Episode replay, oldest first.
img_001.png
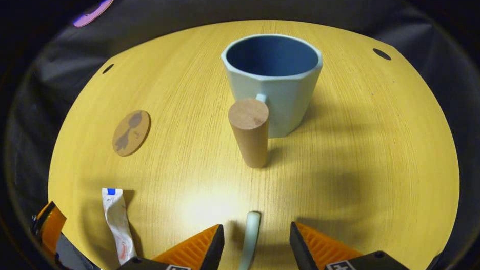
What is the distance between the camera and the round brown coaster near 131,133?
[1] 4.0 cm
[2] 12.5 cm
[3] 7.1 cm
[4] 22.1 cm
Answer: 4
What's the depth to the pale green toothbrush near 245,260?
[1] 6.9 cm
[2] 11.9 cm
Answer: 2
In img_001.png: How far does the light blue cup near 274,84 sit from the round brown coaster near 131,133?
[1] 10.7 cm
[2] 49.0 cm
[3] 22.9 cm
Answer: 3
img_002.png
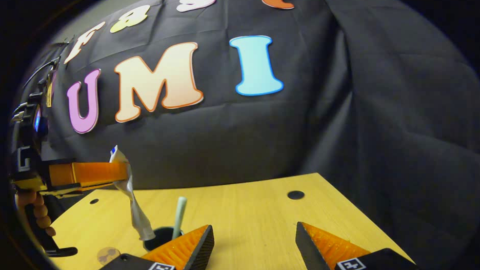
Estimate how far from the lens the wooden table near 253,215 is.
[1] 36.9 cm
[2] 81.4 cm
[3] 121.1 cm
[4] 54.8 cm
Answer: 1
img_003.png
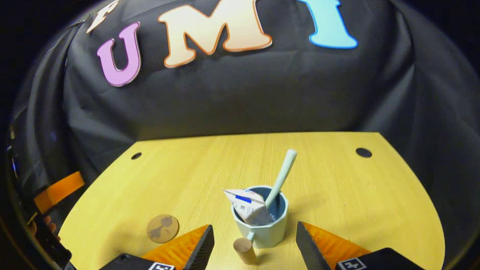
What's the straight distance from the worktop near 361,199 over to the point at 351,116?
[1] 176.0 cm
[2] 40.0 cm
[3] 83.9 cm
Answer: 2
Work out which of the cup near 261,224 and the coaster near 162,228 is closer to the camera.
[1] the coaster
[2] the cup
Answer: 2
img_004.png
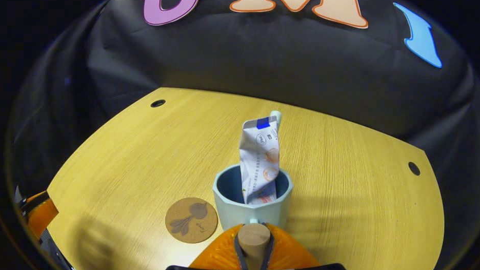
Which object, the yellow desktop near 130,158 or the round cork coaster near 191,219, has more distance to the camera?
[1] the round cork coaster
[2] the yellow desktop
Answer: 2
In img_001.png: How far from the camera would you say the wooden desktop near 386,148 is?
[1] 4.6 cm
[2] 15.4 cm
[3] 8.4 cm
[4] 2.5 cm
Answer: 2
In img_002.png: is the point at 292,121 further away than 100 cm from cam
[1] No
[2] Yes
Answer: 1
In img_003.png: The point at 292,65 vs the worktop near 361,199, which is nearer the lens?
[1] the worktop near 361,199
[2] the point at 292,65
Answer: 1
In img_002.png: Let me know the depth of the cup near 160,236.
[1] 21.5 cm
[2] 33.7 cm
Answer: 1
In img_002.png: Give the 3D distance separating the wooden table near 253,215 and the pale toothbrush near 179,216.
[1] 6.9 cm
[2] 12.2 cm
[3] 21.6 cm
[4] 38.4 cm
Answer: 3
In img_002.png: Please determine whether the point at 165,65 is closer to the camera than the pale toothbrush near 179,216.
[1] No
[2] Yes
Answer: 1
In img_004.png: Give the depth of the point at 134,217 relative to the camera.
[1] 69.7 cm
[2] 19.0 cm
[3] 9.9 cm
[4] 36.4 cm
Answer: 2
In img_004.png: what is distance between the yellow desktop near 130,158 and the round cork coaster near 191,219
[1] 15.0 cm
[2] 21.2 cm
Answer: 2
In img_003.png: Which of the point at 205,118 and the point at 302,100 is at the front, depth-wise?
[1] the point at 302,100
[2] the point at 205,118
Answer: 1
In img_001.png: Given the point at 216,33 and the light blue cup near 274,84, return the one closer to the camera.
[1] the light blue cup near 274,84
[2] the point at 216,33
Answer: 1
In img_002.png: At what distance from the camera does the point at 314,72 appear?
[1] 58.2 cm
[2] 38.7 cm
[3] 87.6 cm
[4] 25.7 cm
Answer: 1
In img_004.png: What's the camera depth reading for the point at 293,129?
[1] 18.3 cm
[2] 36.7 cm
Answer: 2
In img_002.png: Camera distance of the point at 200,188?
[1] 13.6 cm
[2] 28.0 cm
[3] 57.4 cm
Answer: 3
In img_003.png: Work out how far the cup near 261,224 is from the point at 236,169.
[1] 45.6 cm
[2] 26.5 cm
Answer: 2
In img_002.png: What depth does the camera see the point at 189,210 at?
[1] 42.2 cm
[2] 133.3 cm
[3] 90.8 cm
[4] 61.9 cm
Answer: 1
